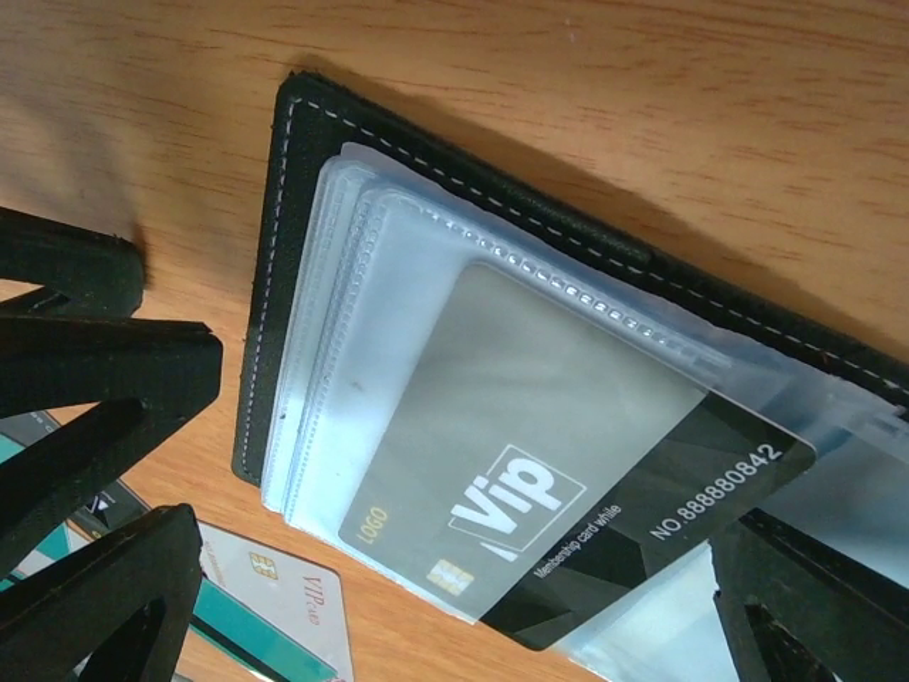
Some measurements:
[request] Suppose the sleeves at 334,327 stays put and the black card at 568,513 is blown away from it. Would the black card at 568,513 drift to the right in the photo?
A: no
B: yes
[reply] B
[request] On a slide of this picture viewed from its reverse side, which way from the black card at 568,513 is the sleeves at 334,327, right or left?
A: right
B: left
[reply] A
